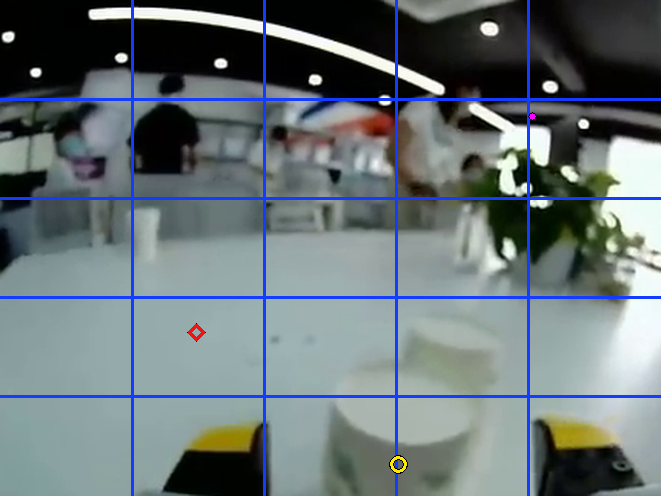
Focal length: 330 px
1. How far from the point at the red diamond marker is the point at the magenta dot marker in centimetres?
574 cm
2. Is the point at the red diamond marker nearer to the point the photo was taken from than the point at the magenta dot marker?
yep
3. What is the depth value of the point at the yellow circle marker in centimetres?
7 cm
